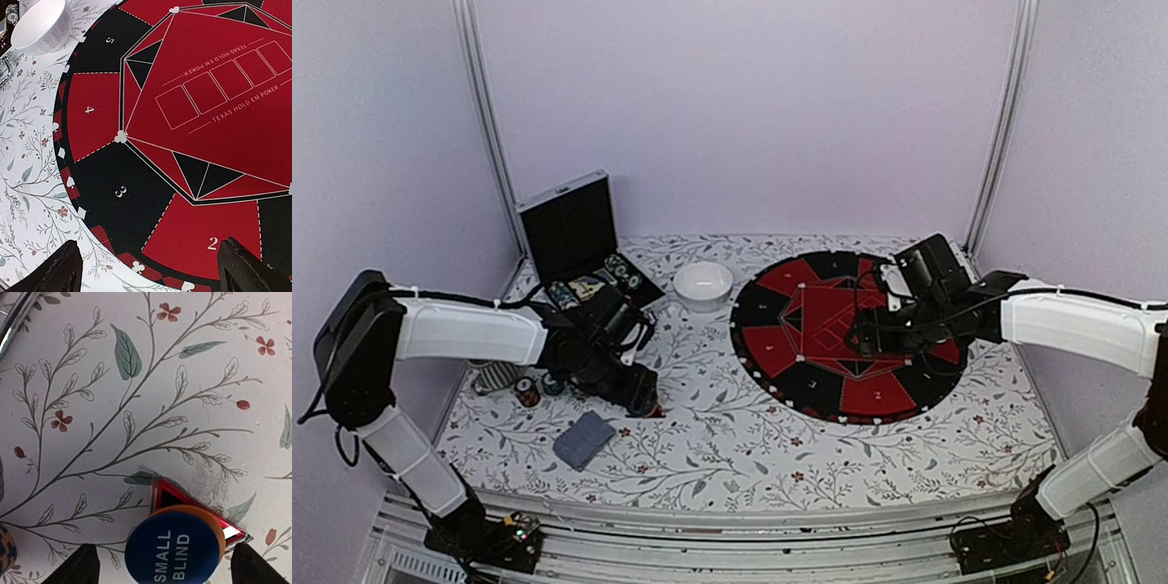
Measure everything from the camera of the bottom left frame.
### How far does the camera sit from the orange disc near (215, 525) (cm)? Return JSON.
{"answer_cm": 10.7}

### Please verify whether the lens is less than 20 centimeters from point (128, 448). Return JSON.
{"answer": true}

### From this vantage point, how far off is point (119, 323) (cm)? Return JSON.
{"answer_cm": 12.0}

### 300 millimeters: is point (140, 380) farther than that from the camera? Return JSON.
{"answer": false}

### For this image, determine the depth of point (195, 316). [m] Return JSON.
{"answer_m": 0.120}

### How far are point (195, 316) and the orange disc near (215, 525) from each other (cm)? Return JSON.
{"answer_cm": 11.7}

